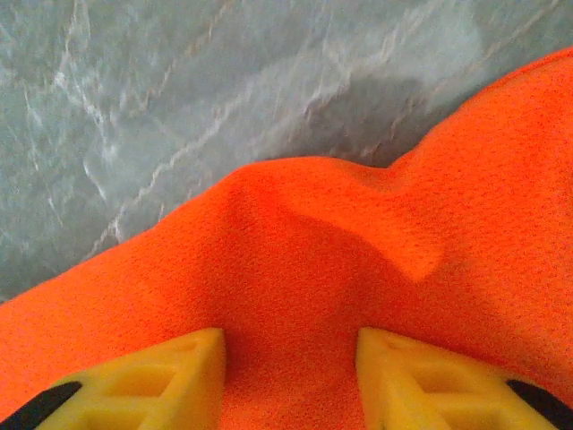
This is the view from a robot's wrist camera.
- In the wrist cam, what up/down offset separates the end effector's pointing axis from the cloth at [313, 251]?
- Up: 1.0 inches.
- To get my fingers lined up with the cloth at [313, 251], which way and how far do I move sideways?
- Right: 0.2 inches.
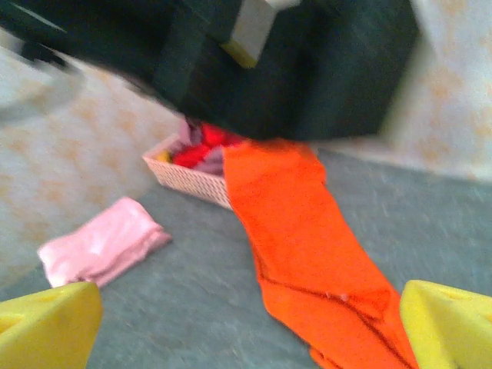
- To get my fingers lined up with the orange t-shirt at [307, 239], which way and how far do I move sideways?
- Right: 3.5 inches.
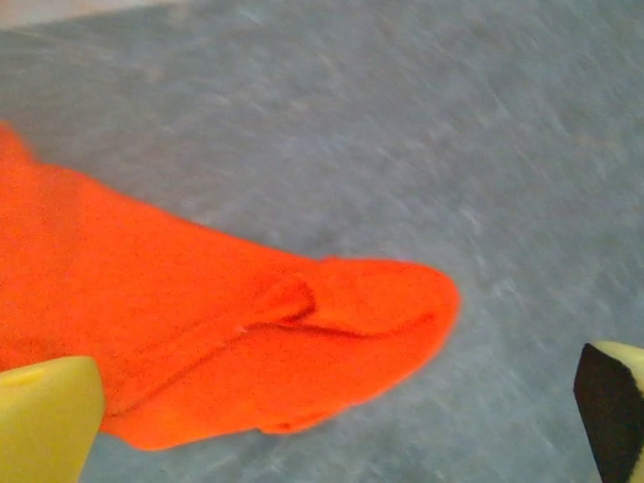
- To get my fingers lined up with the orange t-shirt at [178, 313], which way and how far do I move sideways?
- Left: 4.6 inches.
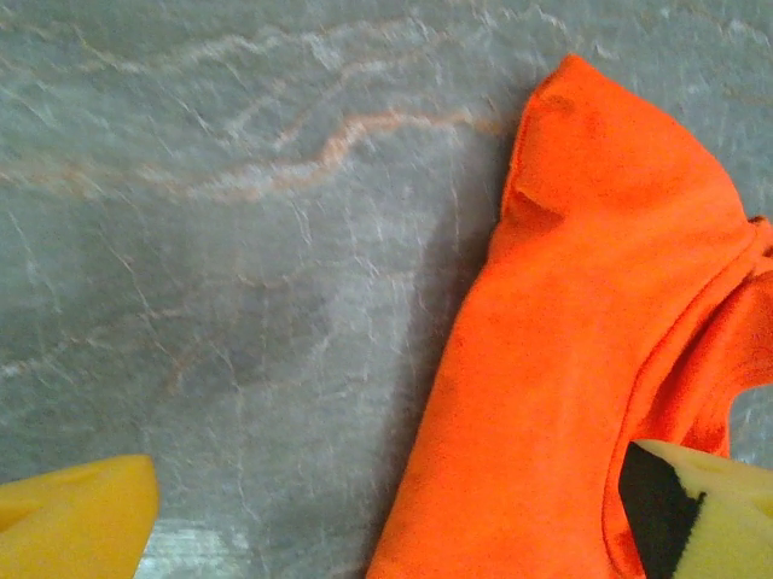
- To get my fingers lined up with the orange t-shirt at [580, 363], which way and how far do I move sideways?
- Right: 2.8 inches.
